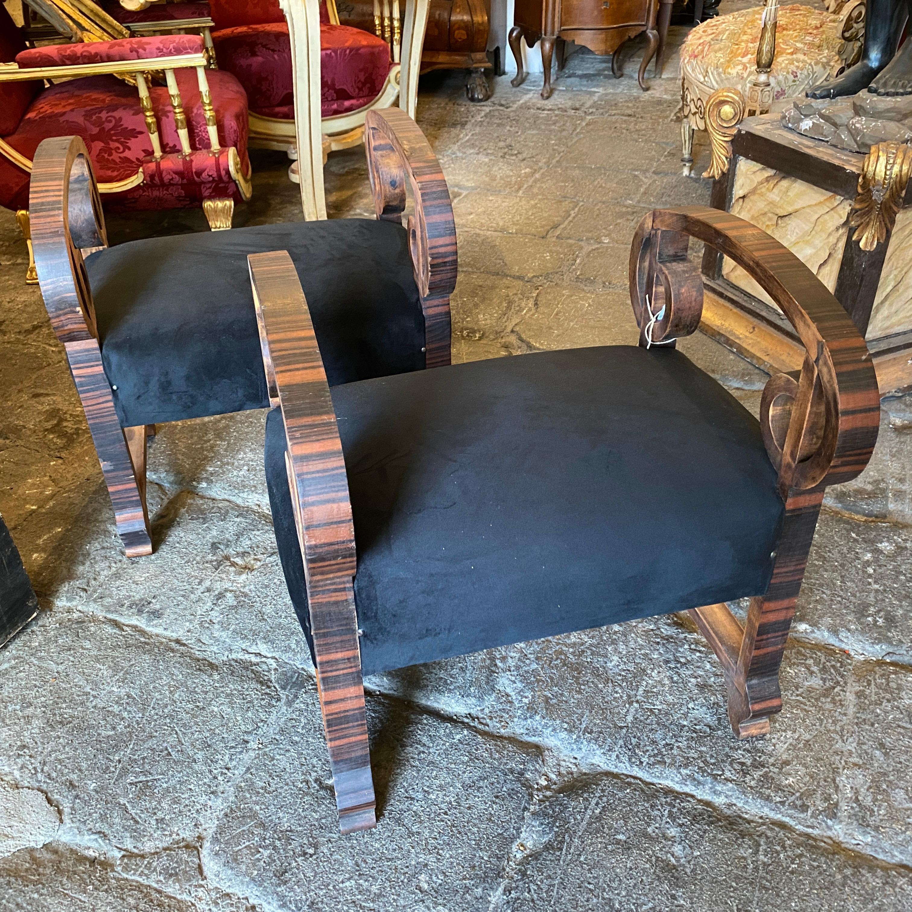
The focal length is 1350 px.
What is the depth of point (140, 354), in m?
1.722
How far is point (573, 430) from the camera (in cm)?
142.8
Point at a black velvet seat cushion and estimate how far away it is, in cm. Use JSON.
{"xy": [539, 499], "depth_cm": 136.7}
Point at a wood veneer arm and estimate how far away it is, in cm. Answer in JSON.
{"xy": [320, 524], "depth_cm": 124.9}
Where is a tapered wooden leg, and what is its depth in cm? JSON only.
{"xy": [342, 699], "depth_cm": 139.3}
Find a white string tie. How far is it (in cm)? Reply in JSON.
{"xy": [652, 324], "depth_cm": 159.0}
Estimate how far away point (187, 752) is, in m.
1.595
